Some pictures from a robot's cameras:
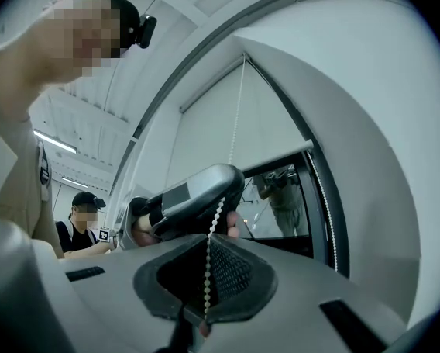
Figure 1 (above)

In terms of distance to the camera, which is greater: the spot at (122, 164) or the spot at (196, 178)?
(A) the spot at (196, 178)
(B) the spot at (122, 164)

(B)

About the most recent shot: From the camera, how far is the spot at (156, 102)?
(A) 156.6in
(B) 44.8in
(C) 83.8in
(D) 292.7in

(B)

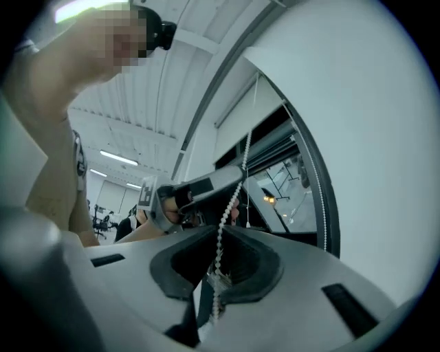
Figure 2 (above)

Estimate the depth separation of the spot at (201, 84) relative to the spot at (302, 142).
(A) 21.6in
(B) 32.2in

(A)

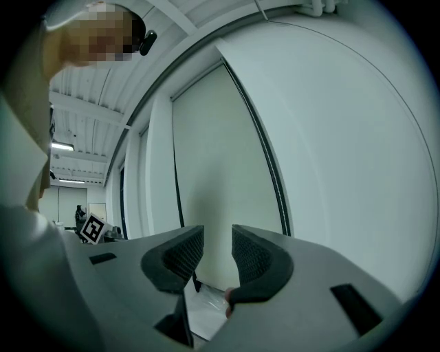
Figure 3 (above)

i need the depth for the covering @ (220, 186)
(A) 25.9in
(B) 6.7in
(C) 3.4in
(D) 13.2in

(A)

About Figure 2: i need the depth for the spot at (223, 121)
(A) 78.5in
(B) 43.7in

(B)

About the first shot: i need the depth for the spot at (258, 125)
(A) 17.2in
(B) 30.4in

(A)

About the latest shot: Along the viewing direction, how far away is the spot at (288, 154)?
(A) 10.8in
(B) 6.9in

(A)

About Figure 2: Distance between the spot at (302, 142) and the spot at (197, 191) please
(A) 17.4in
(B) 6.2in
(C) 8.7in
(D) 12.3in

(A)

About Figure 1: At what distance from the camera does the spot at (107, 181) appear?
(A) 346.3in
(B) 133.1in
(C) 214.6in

(B)

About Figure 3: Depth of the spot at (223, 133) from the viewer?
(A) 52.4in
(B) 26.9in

(B)

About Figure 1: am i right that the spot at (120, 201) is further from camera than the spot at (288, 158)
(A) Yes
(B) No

(A)

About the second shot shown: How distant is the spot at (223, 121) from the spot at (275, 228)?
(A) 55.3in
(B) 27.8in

(A)

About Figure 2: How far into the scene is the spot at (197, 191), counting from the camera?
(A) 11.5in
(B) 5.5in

(B)

